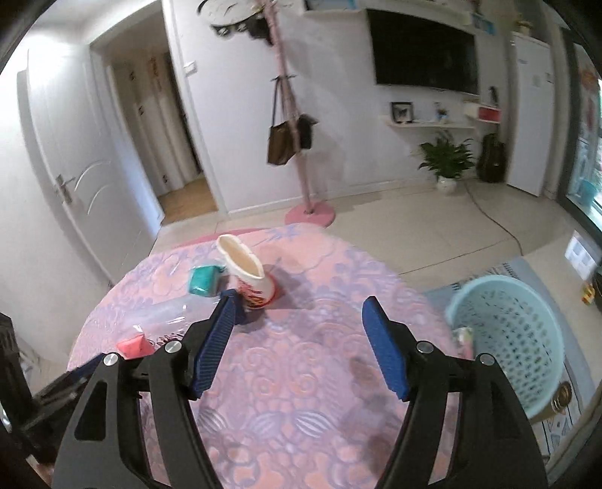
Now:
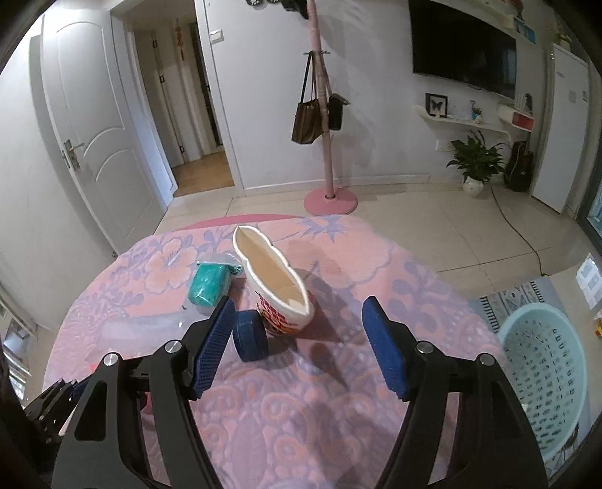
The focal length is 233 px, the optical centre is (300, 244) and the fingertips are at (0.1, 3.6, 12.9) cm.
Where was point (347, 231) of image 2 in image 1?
[302, 234]
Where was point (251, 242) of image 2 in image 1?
[231, 246]
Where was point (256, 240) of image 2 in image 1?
[234, 245]
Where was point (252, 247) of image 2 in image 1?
[232, 250]
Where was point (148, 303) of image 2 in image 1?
[157, 303]
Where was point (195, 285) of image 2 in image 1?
[193, 281]
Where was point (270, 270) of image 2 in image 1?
[246, 265]
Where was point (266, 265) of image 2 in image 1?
[243, 262]
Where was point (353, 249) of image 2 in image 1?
[306, 245]
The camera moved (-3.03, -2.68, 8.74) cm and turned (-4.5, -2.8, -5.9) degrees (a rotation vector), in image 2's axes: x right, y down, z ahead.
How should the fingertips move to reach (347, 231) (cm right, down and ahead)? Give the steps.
Match in image 1: (302, 234)
Lens distortion: small
With the camera's turn undone = (302, 234) rotated by (4.5, 2.8, 5.9) degrees = (315, 216)
Parallax in x = 315 - 347 = -32 px
Pixels from centre = 315 - 300 = 15 px
Depth = (focal length × move right - pixels from centre × move ahead) / parallax = (233 × (-3.03) - 15 × 8.74) / (-32) = (-705.99 - 131.1) / (-32) = -837.09 / (-32) = 26.2 cm
Right of the camera = (x - centre x) × depth / focal length = (347 - 300) × 26.2 / 233 = 5.3 cm
Down from the camera = (y - centre y) × depth / focal length = (231 - 244) × 26.2 / 233 = -1.5 cm
From the fingertips = (right, down, depth) - fingertips = (5.3, -1.5, 26.2) - (0.1, 3.6, 12.9) = (5.2, -5.1, 13.3) cm
Would the fingertips close on that exact spot? no
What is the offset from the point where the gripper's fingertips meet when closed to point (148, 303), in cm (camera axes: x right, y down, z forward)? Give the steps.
Match in image 1: (157, 303)
Lens distortion: too large to triangulate
Depth ≈ 22.5 cm
Right of the camera ≈ -18.0 cm
Down from the camera ≈ 7.0 cm
From the fingertips = (right, down, depth) - fingertips = (-18.0, 7.0, 22.5) - (0.1, 3.6, 12.9) = (-18.1, 3.4, 9.6) cm
Would the fingertips close on that exact spot? no
